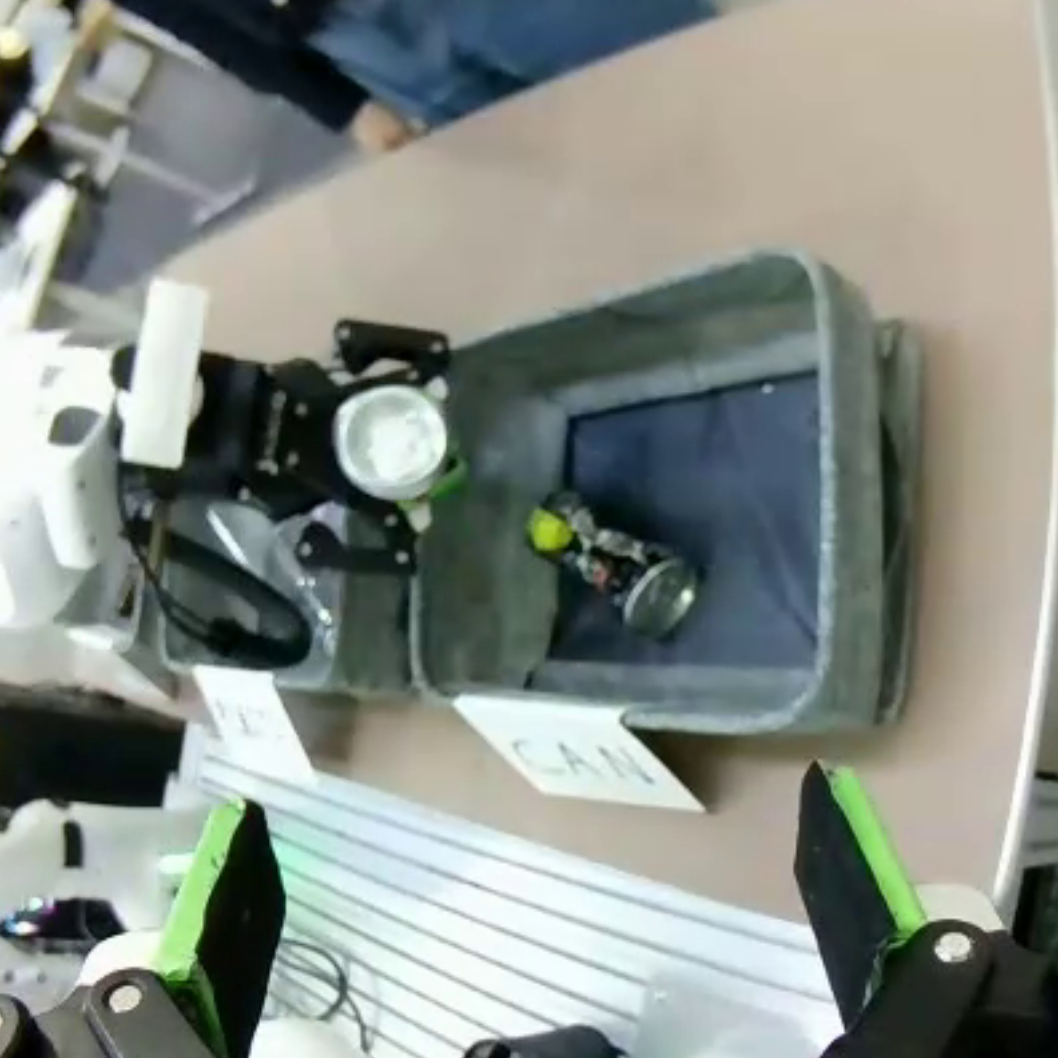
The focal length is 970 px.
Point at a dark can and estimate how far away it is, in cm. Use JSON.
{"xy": [647, 578], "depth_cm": 56.0}
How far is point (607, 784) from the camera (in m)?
0.55
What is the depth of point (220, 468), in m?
0.43
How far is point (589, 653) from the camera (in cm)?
60.7
